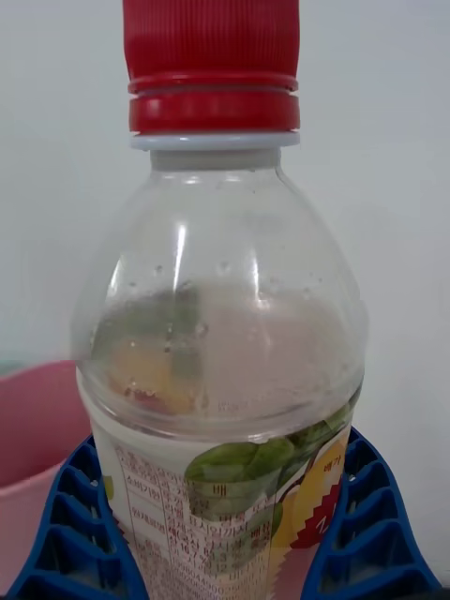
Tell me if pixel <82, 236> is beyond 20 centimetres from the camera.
Yes.

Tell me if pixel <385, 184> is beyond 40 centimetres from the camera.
No.

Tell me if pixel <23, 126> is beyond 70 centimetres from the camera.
No.

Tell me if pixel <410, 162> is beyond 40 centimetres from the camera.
No.

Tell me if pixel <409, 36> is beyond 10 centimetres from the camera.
Yes.

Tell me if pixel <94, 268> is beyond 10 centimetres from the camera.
Yes.

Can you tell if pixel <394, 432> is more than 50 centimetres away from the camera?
No.

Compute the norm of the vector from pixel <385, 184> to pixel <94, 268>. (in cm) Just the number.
24.8

